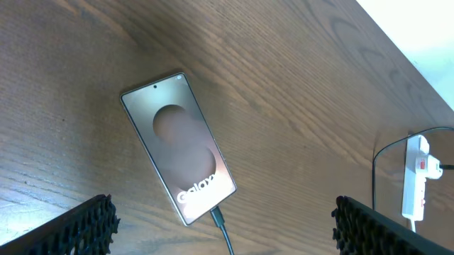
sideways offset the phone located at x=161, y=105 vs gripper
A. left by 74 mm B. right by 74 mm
A

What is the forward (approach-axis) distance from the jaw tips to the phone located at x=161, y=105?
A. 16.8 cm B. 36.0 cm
A

